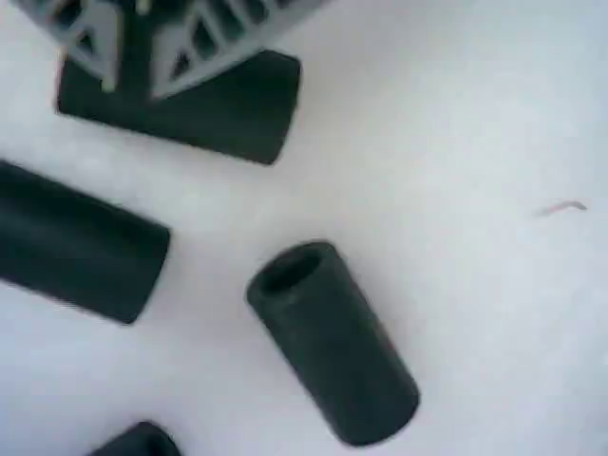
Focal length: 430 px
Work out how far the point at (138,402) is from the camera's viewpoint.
About 6.3 in from the camera.
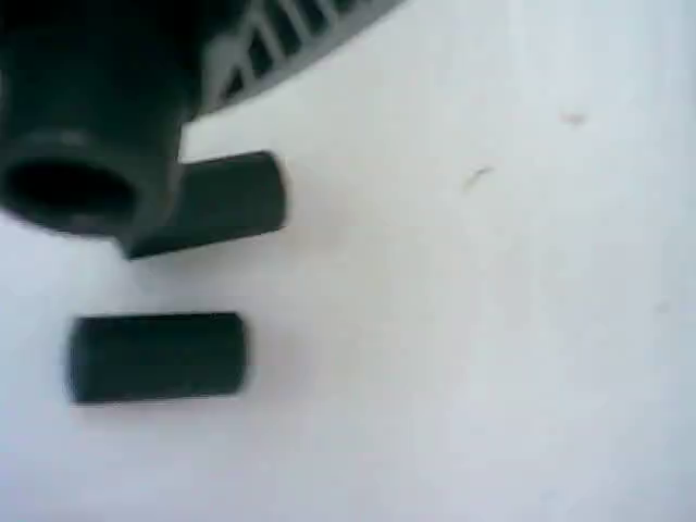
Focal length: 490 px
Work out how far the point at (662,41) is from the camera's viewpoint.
About 8.5 in from the camera.
